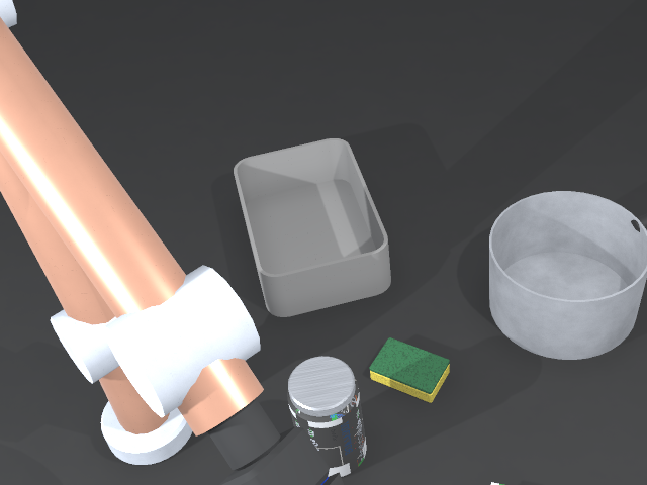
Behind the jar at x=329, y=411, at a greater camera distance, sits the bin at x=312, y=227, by 0.40m.
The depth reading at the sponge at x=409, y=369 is 1.11m.
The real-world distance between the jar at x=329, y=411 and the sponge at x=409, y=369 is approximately 0.20m.
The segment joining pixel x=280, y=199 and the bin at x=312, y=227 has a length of 0.09m.
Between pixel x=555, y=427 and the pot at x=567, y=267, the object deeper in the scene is the pot at x=567, y=267.
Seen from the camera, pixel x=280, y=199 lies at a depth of 1.40m.
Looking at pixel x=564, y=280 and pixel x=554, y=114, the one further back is pixel x=554, y=114.
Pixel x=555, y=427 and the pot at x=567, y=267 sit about 0.27m from each other.
